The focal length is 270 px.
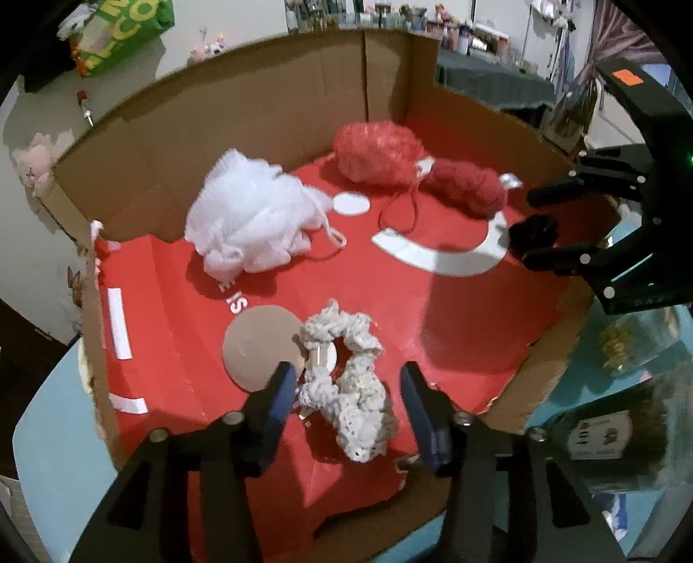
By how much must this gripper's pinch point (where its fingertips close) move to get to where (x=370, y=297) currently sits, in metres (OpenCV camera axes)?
(0.015, -0.036, 0.037)

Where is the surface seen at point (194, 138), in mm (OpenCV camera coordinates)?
(-117, -124, 152)

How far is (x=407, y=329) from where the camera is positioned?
0.156m

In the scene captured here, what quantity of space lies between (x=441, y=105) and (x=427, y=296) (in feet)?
0.729

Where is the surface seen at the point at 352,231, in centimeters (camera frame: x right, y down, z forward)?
(0.4, -5.2, 19.5)

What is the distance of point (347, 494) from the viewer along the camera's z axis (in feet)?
0.348

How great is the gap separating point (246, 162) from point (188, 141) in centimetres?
6.4

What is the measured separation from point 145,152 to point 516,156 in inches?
12.54

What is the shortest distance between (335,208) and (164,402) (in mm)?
186

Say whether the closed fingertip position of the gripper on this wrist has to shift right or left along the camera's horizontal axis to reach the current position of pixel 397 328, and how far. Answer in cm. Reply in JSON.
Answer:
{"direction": "right", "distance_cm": 3.0}

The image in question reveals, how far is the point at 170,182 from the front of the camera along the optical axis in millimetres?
163

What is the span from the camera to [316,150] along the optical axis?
0.773 feet

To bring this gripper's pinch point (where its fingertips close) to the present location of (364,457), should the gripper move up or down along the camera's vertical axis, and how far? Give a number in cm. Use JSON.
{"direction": "down", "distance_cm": 3.1}

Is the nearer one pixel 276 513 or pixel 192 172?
pixel 276 513

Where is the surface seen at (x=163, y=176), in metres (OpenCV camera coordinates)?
(-0.144, -0.097, 0.155)

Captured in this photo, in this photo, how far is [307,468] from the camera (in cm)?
12.0

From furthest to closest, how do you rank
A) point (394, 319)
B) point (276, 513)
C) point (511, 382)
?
1. point (394, 319)
2. point (511, 382)
3. point (276, 513)

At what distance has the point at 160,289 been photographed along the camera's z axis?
0.155 meters

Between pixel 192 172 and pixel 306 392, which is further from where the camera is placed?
pixel 192 172

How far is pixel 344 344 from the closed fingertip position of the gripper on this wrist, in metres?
0.018

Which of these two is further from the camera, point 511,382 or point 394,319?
point 394,319

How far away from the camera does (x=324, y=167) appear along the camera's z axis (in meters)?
0.239

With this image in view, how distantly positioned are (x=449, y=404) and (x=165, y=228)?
243 millimetres

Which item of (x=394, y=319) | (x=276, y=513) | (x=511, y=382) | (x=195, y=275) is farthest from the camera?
(x=195, y=275)

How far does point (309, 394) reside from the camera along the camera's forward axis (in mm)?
124

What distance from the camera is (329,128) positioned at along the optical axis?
222 millimetres

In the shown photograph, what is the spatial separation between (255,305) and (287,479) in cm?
11.0
